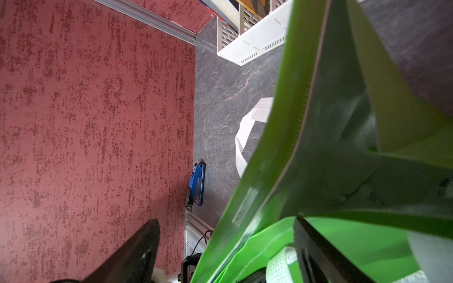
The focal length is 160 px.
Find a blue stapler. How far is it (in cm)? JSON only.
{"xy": [197, 176], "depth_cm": 58.8}
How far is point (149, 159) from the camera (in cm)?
62.1
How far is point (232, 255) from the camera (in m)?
0.13
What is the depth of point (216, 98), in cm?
55.5
